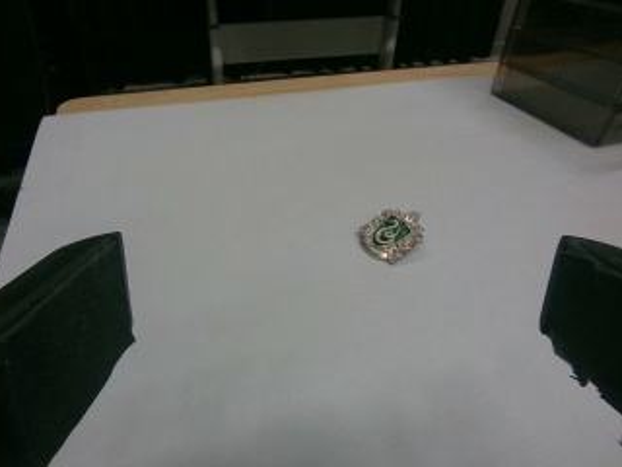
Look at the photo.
**Question:** Checking: how far is the brooch seen at (389, 234) from the surface at (562, 394)? Report lengths in mm. Number only.
**Answer:** 120

**Question:** Determine whether the surface at (366, 246) or the surface at (562, 394) is closer to the camera.
**Answer:** surface at (562, 394)

**Question:** How far does the brooch seen at (389, 234) lie from the point of view of this shot? Report lengths in mm. Number only.
**Answer:** 265

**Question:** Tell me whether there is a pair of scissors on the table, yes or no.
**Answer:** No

**Question:** How far from the camera would you say the surface at (32, 90) is? Report lengths in mm. Number only.
**Answer:** 1160

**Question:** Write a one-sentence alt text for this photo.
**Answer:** A small ornate crest-shaped pin with a green center lies on a white surface between two dark gripper fingers.

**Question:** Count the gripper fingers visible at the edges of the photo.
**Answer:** Two

